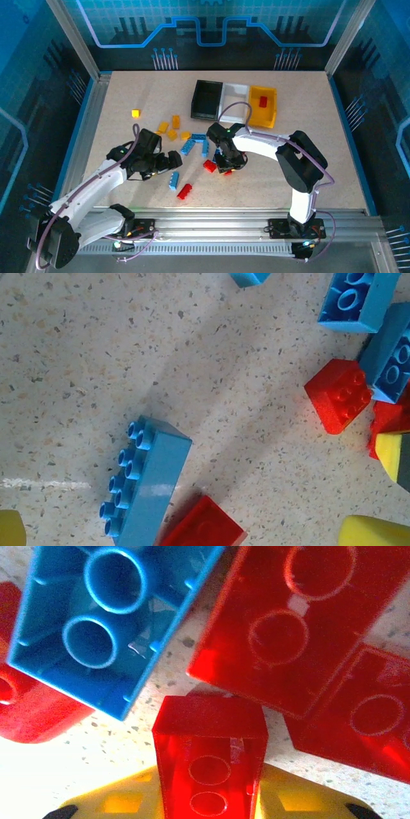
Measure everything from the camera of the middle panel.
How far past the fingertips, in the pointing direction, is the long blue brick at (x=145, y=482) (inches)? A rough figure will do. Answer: 2 inches
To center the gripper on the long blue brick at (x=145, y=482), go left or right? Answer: left
